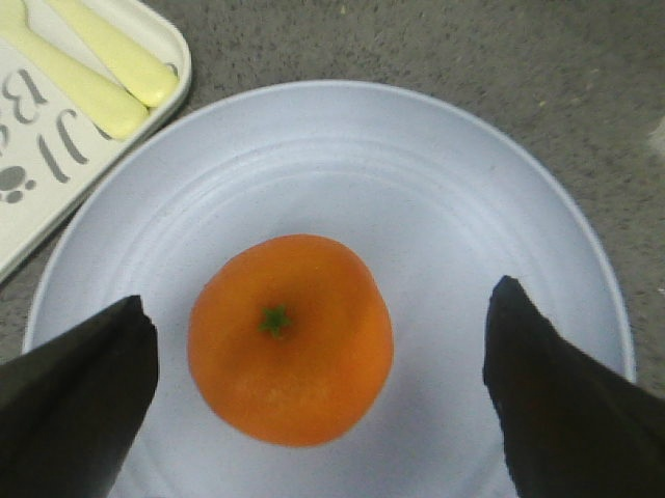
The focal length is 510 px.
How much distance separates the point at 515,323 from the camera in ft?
0.318

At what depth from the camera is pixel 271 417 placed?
0.501ft

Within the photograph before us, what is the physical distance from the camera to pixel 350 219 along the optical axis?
0.232 m

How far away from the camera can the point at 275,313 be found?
0.507 feet

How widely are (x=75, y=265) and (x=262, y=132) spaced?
3.66 inches

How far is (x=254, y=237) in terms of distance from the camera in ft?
0.754

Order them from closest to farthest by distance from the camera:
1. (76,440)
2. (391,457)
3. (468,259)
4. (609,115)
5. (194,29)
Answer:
(76,440) < (391,457) < (468,259) < (609,115) < (194,29)

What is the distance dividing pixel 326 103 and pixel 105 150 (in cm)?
10.8

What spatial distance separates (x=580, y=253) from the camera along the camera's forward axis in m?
0.200

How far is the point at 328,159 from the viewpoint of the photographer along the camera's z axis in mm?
233

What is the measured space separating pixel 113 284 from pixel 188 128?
0.235 ft

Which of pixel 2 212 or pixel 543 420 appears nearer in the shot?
pixel 543 420

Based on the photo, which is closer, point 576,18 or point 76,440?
point 76,440

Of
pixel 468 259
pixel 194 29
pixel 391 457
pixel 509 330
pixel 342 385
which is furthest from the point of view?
pixel 194 29

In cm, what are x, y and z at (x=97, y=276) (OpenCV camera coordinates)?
(-9.4, 2.0, 20.5)

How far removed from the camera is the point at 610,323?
190mm

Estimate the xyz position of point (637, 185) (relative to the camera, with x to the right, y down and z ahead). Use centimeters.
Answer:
(13.9, -1.9, 23.6)

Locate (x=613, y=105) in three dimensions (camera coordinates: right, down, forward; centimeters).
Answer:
(13.6, -5.9, 25.0)

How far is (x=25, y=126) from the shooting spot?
24.8 centimetres

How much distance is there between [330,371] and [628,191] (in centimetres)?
17.0

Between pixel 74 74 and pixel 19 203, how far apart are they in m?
0.071

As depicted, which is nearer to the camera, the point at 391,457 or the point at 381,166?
the point at 391,457

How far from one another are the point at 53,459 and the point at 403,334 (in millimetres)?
157
